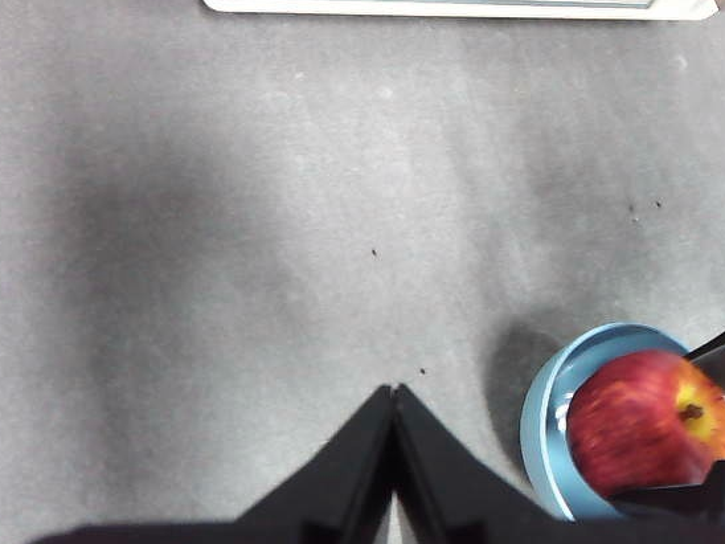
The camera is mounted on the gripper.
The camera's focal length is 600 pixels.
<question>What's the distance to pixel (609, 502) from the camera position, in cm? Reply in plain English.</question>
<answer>I'd estimate 28.3 centimeters.</answer>
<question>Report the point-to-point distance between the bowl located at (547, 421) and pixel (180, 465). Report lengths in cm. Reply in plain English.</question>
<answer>My estimate is 18.9 centimeters.</answer>
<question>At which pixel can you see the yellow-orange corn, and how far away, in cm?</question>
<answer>I can't see the yellow-orange corn here.</answer>
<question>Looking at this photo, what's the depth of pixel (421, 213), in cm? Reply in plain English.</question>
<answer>Close to 35.9 centimeters.</answer>
